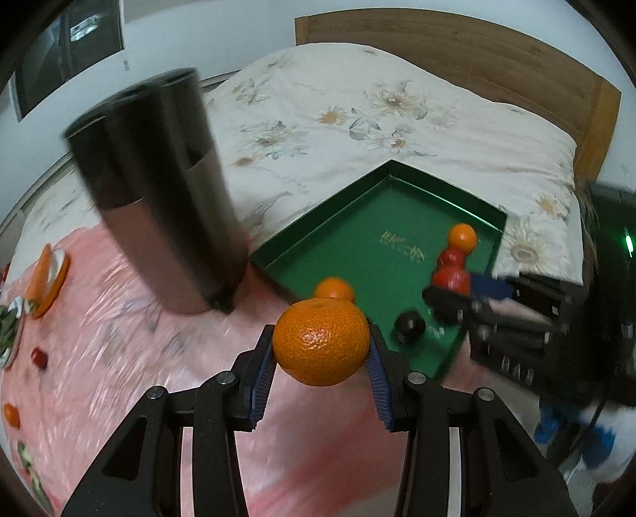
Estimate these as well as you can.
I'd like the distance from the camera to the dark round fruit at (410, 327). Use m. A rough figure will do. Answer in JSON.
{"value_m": 0.20}
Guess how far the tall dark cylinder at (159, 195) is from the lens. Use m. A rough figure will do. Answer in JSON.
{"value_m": 0.14}
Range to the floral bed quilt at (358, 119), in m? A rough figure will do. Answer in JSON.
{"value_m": 0.53}
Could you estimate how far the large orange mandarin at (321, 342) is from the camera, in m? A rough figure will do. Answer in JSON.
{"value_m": 0.09}
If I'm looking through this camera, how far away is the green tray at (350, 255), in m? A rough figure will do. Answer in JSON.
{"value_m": 0.28}
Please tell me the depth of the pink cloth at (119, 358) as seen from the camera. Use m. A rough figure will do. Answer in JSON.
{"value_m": 0.19}
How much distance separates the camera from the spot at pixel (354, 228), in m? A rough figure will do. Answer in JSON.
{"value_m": 0.31}
